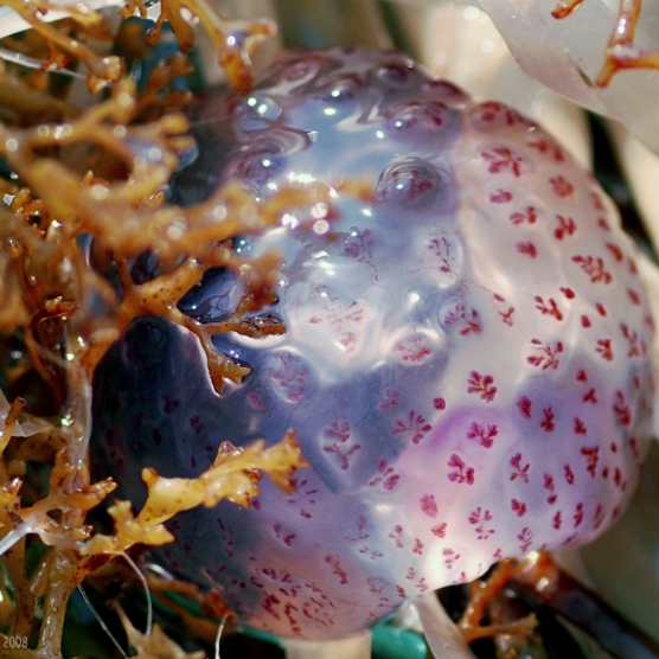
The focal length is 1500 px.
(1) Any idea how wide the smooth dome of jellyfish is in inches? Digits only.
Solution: 2
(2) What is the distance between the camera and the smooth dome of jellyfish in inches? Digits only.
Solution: 6
